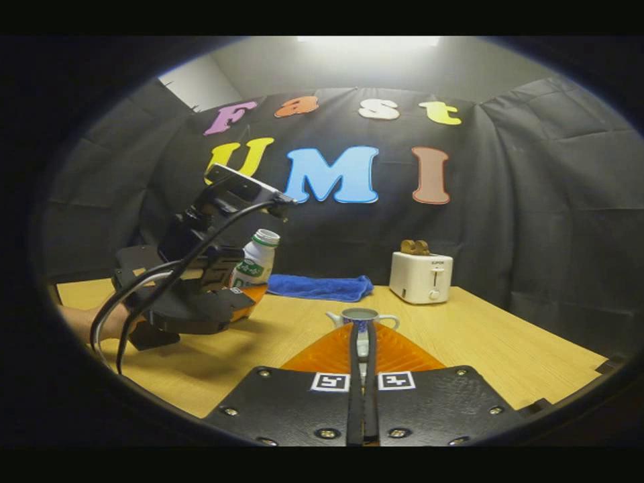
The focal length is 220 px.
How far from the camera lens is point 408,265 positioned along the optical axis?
1.716ft

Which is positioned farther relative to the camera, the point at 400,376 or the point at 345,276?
the point at 345,276

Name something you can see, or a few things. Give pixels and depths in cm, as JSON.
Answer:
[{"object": "wooden table", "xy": [508, 349], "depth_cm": 19.4}, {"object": "lid", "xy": [361, 347], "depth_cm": 10.2}]

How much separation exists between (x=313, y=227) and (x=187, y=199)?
0.596 m

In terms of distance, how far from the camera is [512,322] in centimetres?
28.9

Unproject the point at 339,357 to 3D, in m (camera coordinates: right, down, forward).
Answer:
(0.007, 0.065, 0.090)

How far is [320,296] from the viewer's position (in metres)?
0.572

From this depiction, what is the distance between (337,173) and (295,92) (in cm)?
66.9

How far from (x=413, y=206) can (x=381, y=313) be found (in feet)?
1.513

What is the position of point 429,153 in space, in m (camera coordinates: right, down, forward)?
(0.412, -0.403, 0.697)

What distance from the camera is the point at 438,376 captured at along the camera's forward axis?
57mm

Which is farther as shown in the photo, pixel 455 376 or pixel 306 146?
pixel 306 146

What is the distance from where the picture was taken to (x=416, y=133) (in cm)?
71.7

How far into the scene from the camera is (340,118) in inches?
31.27

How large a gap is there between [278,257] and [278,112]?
0.799m

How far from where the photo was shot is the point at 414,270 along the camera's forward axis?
0.497 m

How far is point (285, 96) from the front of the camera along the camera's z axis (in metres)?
0.877

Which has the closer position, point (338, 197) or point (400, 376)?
point (400, 376)
